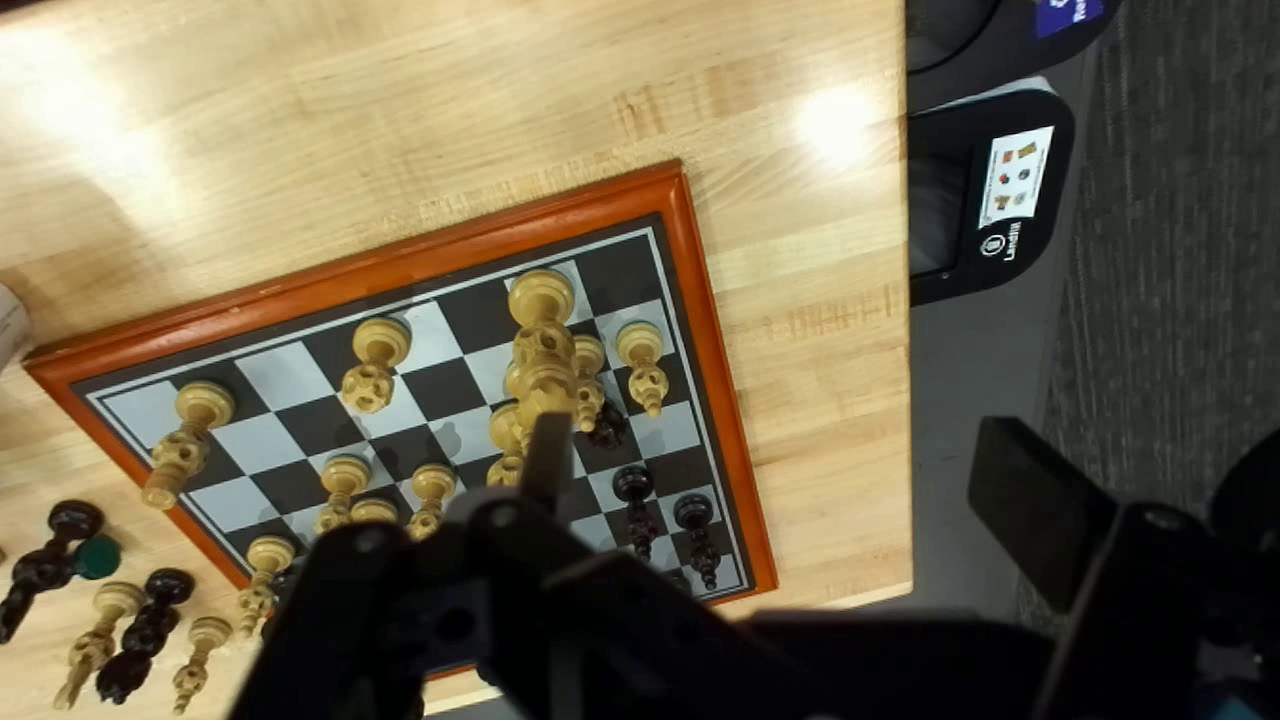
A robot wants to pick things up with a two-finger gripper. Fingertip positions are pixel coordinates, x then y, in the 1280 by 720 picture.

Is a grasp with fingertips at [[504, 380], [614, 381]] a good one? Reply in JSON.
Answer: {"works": true}

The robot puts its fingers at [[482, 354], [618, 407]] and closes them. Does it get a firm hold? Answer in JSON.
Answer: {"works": true}

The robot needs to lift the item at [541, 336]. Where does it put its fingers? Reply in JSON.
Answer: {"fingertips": [[491, 369], [599, 347]]}

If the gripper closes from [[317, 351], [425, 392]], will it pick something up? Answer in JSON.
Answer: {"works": true}

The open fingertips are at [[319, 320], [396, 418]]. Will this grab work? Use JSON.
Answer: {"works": true}

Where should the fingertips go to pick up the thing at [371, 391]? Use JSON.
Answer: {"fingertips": [[318, 354], [427, 387]]}

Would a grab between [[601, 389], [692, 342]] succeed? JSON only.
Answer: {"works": false, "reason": "blocked"}

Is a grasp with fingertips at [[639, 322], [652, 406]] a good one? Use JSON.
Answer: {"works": true}

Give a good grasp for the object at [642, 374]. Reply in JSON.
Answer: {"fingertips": [[609, 312], [673, 416]]}

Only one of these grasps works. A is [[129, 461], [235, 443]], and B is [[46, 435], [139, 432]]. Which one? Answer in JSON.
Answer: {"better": "A", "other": "misses"}

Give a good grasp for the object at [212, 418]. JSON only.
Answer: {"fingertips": [[139, 448], [222, 443]]}

